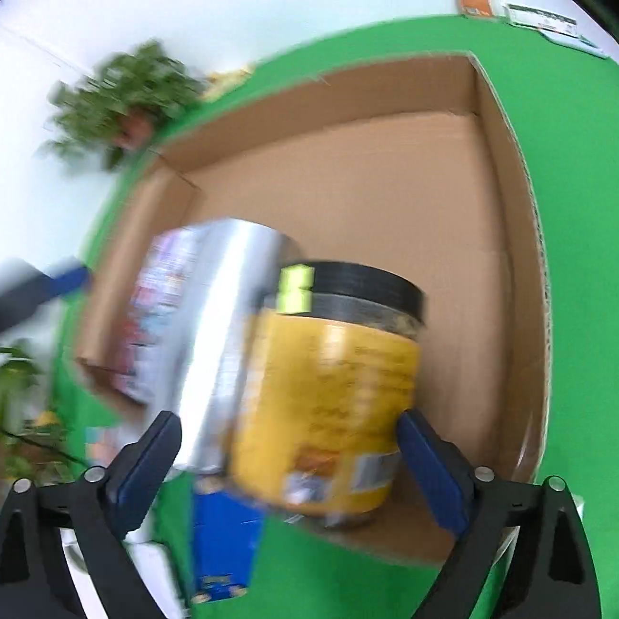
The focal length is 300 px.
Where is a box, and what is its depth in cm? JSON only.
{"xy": [393, 166], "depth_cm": 20.4}
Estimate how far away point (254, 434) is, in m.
0.120
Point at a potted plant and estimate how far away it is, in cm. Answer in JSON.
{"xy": [118, 117], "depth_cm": 56.8}
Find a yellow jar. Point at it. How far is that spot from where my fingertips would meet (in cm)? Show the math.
Where the fingertips would meet: pixel (289, 413), depth ≈ 12.9 cm
Yellow jar: pixel (334, 351), depth ≈ 10.9 cm
Forward = object depth - fingertip depth = 10.9 - 12.9 = -2.0 cm
Right of the fingertips ≈ 1.7 cm
Down from the fingertips ≈ -2.9 cm
Distance = √(forward² + right² + down²) = √((-2.0)² + 1.7² + (-2.9)²) = 3.9 cm
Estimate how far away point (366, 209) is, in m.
0.207
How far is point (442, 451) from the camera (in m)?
0.081
